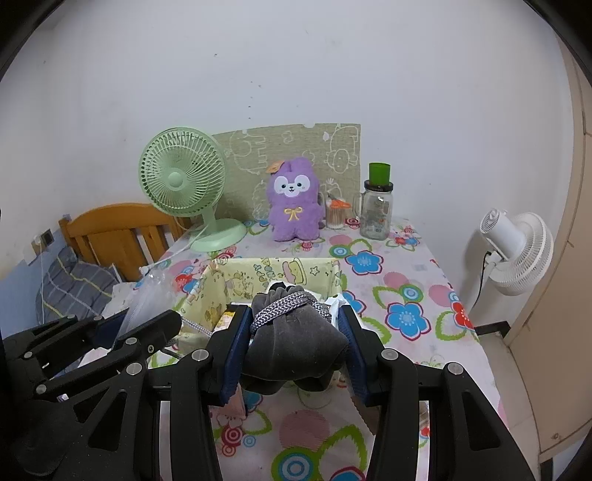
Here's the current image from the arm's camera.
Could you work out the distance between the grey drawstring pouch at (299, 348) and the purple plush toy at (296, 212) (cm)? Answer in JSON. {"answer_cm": 47}
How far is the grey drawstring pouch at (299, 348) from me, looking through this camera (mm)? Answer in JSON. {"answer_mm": 92}
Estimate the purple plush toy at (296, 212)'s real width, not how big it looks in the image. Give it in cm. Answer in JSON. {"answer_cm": 12}
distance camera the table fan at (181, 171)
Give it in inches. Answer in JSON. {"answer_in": 16}
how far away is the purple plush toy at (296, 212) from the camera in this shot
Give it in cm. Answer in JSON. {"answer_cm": 54}
